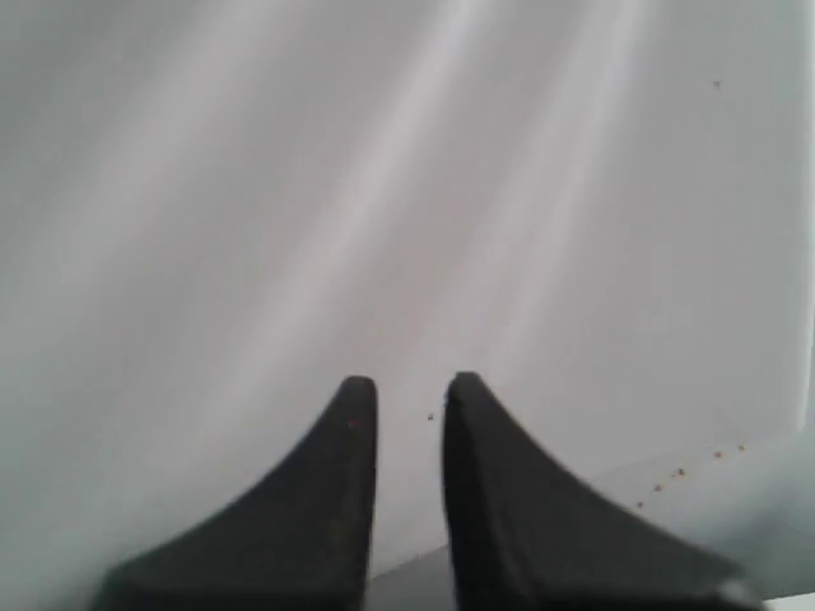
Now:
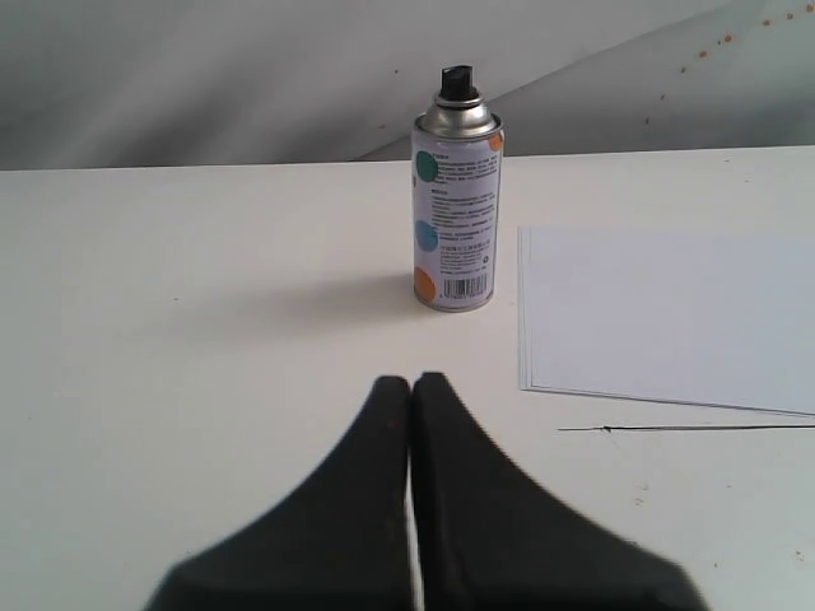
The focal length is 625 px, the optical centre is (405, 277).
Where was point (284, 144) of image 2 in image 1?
out of view
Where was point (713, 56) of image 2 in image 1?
[669, 489]
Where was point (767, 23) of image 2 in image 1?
[718, 455]
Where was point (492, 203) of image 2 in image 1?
out of view
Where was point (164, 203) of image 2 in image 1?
out of view
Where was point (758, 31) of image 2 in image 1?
[711, 463]
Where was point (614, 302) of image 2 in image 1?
out of view
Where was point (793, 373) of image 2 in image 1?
out of view
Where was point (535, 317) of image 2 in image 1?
out of view
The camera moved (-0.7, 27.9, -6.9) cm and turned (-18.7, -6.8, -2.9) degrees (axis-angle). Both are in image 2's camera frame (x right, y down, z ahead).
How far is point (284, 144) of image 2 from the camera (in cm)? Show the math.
Match in image 1: out of view, so can't triangulate
Depth ≈ 78.9 cm
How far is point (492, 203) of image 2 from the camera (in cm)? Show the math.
Match in image 1: out of view, so can't triangulate
Depth ≈ 41.8 cm
